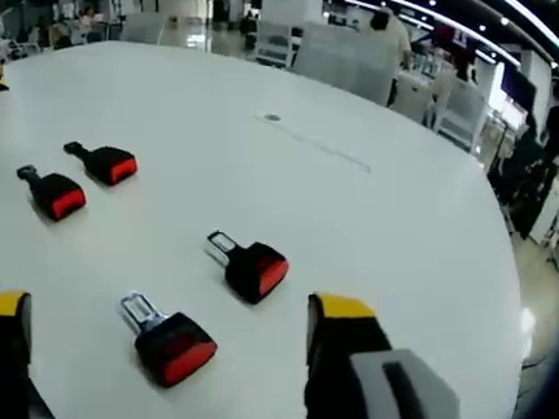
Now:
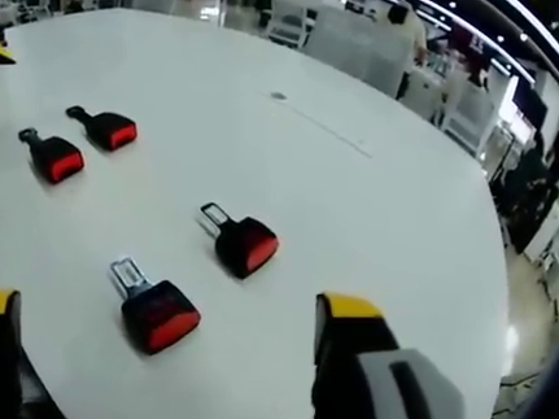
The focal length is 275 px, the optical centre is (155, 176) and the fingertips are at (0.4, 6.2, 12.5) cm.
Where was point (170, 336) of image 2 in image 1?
[186, 368]
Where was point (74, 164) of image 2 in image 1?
[76, 200]
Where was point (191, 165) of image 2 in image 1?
[192, 194]
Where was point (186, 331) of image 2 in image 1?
[202, 362]
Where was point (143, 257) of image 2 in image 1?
[153, 290]
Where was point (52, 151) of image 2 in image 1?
[52, 188]
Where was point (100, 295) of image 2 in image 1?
[112, 331]
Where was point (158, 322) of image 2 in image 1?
[174, 355]
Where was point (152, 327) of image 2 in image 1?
[167, 360]
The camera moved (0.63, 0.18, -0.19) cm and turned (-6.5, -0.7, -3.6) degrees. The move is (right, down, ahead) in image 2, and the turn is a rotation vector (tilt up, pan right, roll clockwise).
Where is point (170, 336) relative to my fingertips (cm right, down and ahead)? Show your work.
In image 1: (186, 368)
Lens distortion: too large to triangulate
Depth by eye ≈ 17.9 cm
Right of the camera ≈ 1.1 cm
Down from the camera ≈ 11.9 cm
From the fingertips = (right, down, depth) - fingertips = (1.1, 11.9, 17.9) - (0.4, 6.2, 12.5) = (0.7, 5.7, 5.4) cm
Between the fingers? no
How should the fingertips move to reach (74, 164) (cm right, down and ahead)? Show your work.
In image 1: (76, 200)
Lens distortion: small
Corrected for the turn = (76, 200) rotated by (6.5, 0.7, 3.6) degrees = (79, 164)
Disparity in x = 79 - 74 = 5 px, too small to triangulate
Depth by eye ≈ 32.4 cm
Right of the camera ≈ -9.8 cm
Down from the camera ≈ -1.5 cm
From the fingertips = (right, down, depth) - fingertips = (-9.8, -1.5, 32.4) - (0.4, 6.2, 12.5) = (-10.2, -7.7, 19.9) cm
Between the fingers? no
